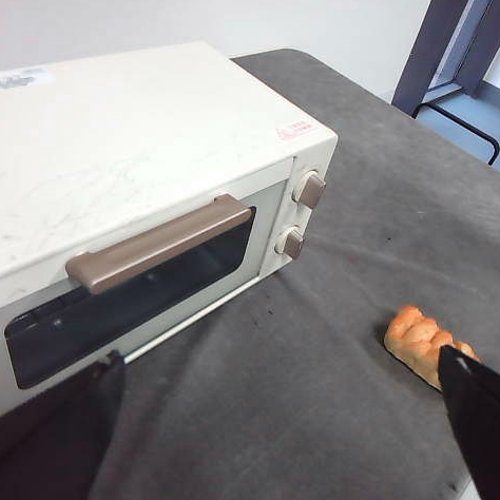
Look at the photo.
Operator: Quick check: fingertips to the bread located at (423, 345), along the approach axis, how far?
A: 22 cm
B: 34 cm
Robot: B
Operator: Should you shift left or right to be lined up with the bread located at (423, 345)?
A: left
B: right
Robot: B
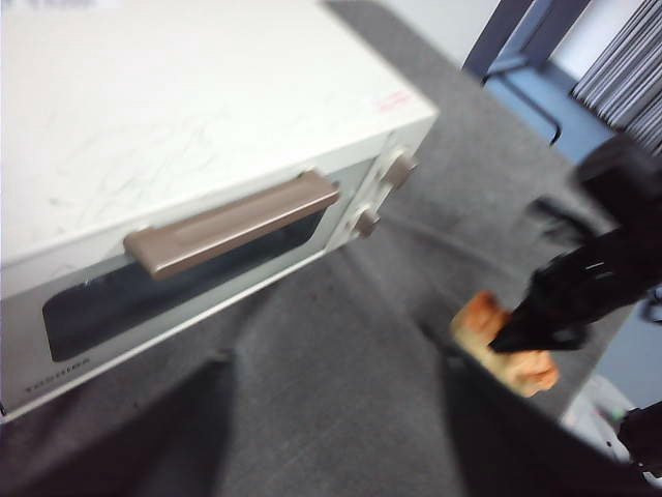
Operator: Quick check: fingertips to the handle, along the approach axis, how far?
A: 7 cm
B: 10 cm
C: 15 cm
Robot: C
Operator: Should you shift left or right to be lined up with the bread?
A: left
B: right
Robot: B
